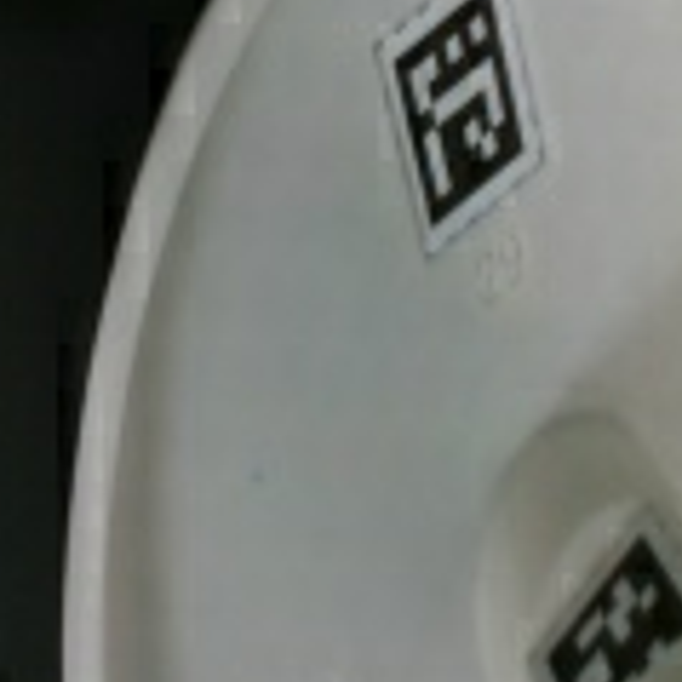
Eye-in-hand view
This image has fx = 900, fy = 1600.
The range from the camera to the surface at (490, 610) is 18 centimeters.
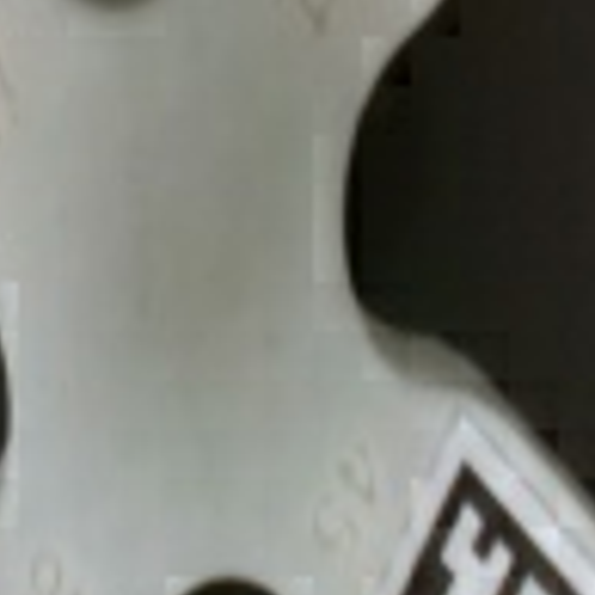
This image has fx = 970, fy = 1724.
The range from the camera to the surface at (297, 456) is 12 centimeters.
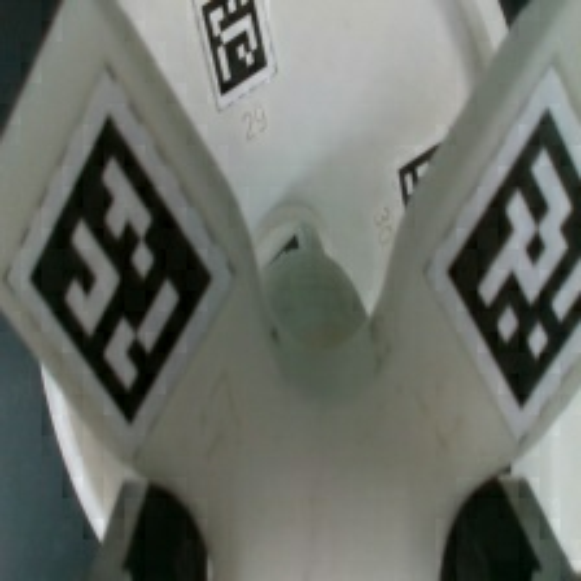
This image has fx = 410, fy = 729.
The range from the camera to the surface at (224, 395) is 6 centimeters.
